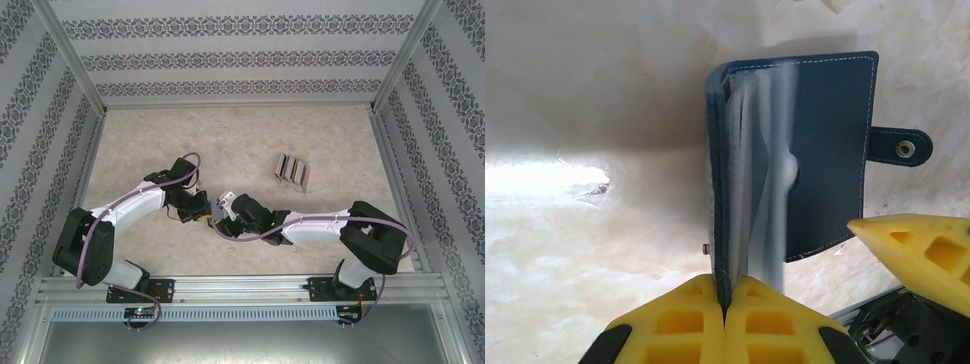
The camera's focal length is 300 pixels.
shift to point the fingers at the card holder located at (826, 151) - 4.9 cm right and 2.3 cm up
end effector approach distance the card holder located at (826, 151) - 6.8 cm
